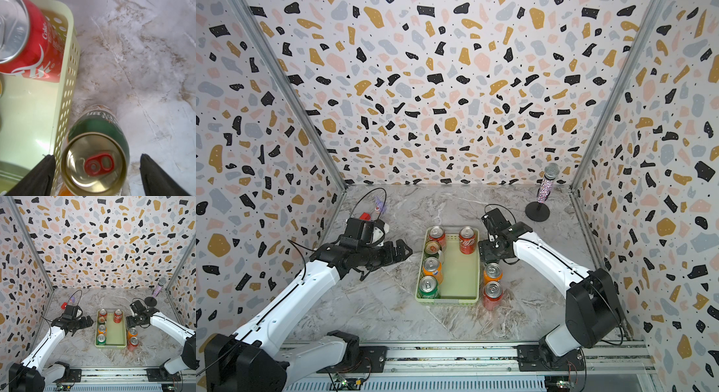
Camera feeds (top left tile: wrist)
In the gripper's own coordinates, how far up or down is the dark green can near (94, 144) from its approach axis? [mm]
up: 17 mm
